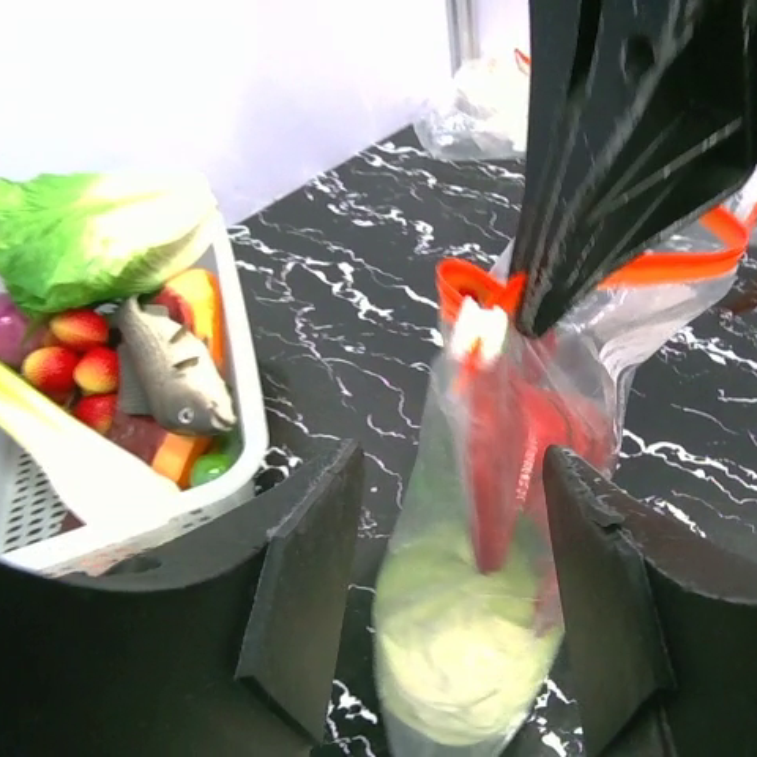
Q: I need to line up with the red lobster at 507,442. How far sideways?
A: right by 15 mm
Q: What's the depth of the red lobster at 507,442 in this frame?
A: 181 mm
